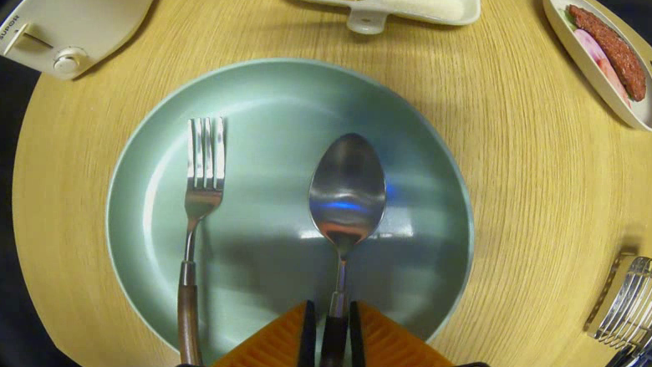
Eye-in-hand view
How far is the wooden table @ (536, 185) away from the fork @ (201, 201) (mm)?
The segment joining the wooden table @ (536, 185) and the fork @ (201, 201) has a length of 215mm.
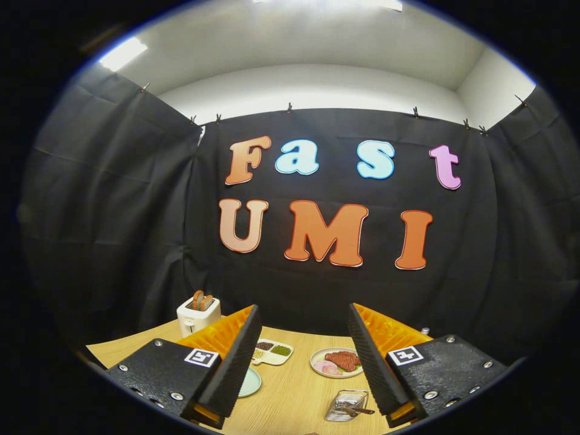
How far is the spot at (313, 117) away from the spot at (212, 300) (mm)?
The segment joining the spot at (313, 117) and the spot at (212, 300) has a length of 1158mm.
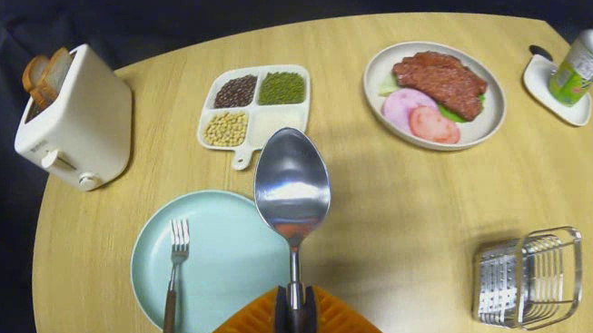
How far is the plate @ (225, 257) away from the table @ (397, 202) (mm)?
The segment joining the plate @ (225, 257) and the table @ (397, 202) has a length of 208mm.
